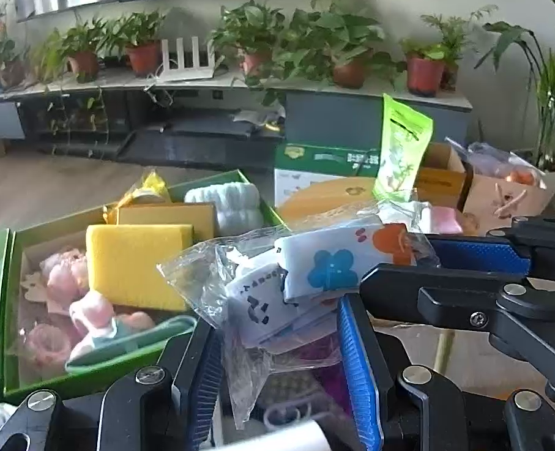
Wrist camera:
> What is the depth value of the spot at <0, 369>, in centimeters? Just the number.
20.9
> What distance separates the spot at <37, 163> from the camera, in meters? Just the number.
1.718
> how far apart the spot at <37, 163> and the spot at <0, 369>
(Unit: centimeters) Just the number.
191.1
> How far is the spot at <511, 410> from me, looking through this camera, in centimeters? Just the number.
6.2
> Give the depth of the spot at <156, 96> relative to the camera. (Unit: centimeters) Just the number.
150.3
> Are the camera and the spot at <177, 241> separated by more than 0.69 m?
no
